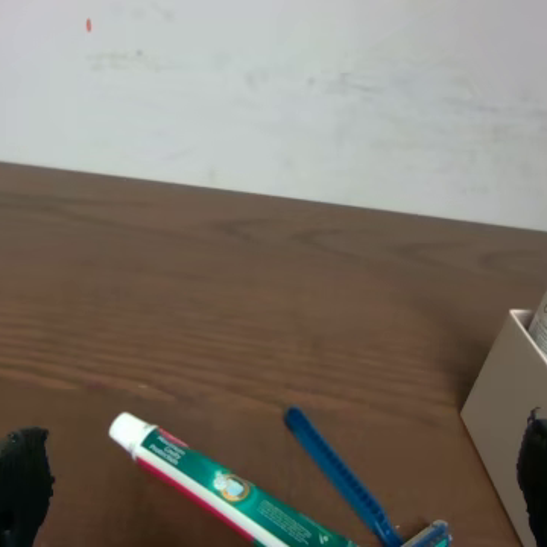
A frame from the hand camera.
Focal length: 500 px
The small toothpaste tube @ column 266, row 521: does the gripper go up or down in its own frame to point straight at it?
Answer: Down.
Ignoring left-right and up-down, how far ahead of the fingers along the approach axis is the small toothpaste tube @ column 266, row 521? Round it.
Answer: About 10 centimetres.
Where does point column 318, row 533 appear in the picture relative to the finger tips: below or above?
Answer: Below.
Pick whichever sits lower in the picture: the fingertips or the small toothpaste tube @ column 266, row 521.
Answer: The small toothpaste tube @ column 266, row 521.
